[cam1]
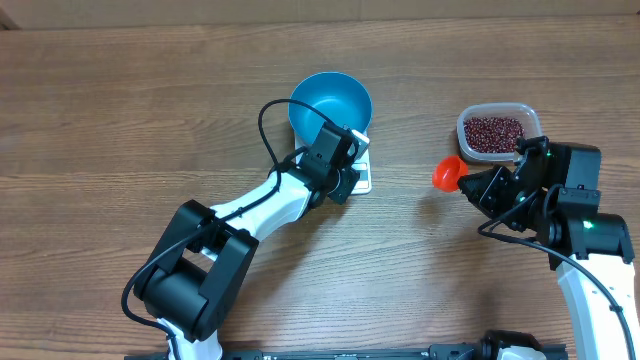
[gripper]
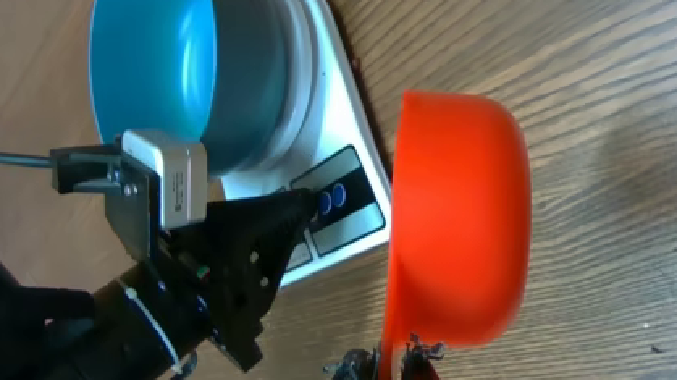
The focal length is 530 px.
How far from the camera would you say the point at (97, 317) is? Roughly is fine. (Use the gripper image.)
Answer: 10 in
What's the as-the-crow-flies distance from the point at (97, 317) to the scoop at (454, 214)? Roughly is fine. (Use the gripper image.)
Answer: 9 in
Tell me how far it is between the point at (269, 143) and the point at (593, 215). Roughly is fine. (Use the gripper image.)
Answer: 8 in
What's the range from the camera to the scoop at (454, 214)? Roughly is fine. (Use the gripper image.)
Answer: 4 in
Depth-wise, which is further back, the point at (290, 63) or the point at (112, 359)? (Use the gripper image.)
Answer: The point at (290, 63)
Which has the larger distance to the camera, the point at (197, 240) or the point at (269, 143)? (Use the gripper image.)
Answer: The point at (269, 143)
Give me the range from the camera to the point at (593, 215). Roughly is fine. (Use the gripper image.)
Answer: 9 in
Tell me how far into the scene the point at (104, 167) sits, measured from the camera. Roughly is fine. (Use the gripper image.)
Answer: 10 in
